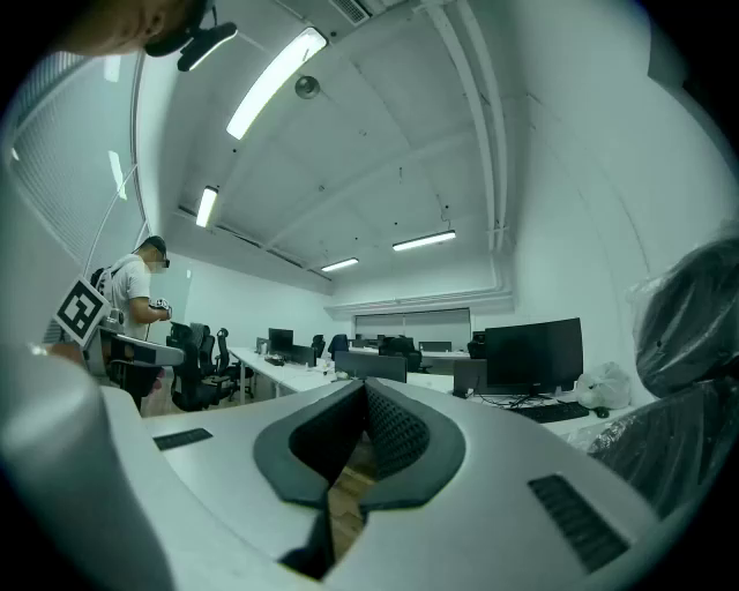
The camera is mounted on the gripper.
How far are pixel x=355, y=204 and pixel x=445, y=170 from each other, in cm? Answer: 162.4
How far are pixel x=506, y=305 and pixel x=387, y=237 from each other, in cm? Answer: 309.1
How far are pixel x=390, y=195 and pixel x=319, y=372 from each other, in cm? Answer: 283.9
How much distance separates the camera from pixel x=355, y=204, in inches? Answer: 117.9
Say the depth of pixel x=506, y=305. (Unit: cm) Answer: 330.1
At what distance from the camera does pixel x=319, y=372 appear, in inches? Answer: 69.6
